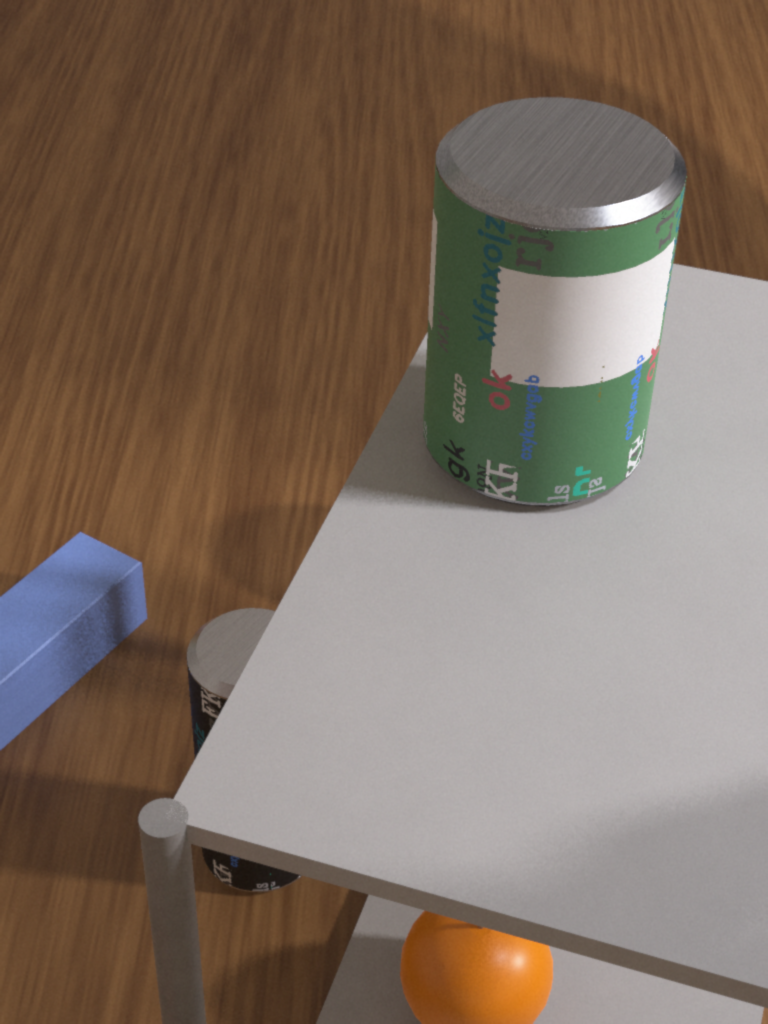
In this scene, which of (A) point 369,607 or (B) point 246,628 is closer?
(A) point 369,607

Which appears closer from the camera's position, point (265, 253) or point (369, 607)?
point (369, 607)

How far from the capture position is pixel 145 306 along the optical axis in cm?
111.3

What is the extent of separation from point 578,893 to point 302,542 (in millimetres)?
526

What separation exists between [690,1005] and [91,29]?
101.2 cm

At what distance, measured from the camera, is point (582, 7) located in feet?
4.842

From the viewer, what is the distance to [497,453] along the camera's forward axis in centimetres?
52.8

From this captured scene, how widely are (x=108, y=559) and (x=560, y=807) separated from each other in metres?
0.459

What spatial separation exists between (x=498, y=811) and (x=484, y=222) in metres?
0.165

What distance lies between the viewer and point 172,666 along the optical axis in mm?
867

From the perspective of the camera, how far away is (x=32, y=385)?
104.5cm

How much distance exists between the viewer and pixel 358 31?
1.430m

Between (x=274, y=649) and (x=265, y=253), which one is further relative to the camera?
(x=265, y=253)

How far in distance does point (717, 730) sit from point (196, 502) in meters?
0.536

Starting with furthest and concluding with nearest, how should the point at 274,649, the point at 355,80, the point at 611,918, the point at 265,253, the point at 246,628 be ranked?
the point at 355,80 > the point at 265,253 > the point at 246,628 > the point at 274,649 > the point at 611,918

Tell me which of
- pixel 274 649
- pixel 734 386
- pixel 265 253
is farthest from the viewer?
pixel 265 253

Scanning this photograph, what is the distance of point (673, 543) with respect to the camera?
53.1 cm

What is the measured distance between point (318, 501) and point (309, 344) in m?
0.155

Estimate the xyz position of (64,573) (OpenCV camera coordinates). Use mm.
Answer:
(-162, 31, 856)

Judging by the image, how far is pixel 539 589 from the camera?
514 mm

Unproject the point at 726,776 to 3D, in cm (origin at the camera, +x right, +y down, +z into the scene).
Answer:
(9.3, 7.2, 46.0)

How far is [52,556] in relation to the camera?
86.6 cm

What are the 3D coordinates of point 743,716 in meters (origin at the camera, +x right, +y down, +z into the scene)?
(0.101, 0.058, 0.476)
